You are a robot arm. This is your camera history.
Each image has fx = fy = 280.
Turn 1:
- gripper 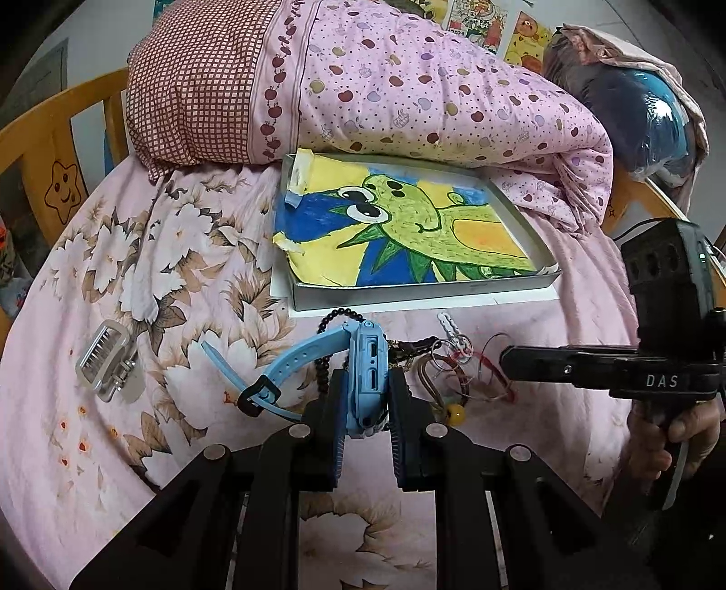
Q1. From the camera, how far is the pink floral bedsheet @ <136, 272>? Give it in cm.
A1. 20.7

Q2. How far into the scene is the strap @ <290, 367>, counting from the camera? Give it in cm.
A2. 13.9

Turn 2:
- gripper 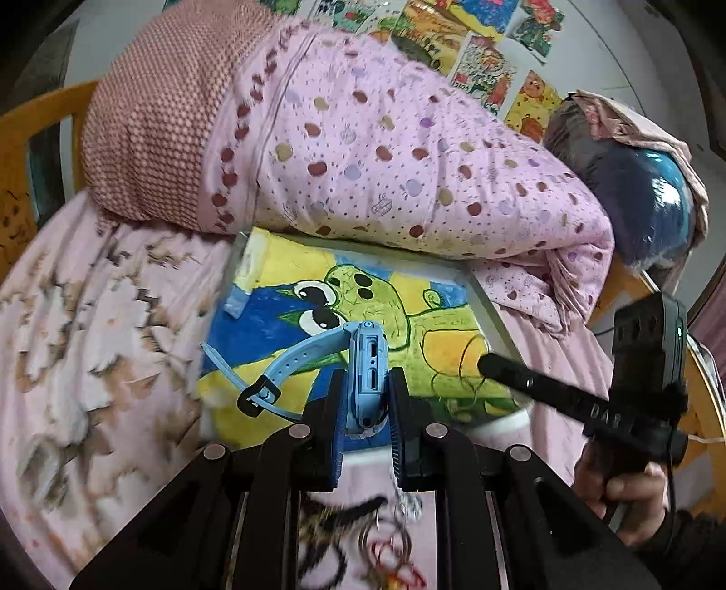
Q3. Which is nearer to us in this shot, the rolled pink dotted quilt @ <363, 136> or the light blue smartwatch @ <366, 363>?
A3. light blue smartwatch

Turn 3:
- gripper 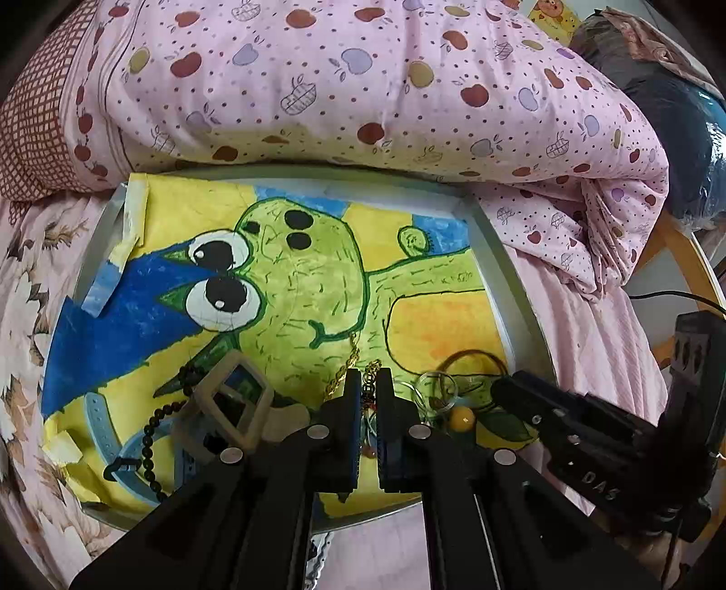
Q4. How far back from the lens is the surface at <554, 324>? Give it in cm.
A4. 26.6

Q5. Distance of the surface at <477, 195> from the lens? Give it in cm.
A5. 28.7

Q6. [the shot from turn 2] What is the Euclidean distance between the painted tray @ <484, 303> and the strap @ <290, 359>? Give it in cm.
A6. 34.2

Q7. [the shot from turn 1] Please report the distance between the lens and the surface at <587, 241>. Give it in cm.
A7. 42.9

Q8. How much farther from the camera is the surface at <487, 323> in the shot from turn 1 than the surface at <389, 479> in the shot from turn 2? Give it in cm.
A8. 6.6

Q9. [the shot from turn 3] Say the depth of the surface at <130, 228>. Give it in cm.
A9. 15.3

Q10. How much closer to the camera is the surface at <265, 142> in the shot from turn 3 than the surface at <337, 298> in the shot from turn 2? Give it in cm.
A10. 16.9

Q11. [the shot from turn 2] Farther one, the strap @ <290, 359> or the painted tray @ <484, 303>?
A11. painted tray

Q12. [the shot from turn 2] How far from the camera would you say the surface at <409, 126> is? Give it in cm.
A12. 28.5

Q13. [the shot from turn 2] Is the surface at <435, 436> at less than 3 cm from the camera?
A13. no

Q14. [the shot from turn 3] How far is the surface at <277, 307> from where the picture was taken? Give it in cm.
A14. 18.5

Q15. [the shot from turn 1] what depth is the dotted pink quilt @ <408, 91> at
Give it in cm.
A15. 29.3

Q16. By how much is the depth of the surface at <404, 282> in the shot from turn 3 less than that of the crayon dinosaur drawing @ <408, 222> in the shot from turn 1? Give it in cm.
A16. 12.2

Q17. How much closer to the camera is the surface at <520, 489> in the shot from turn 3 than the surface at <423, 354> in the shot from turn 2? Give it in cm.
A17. 27.0

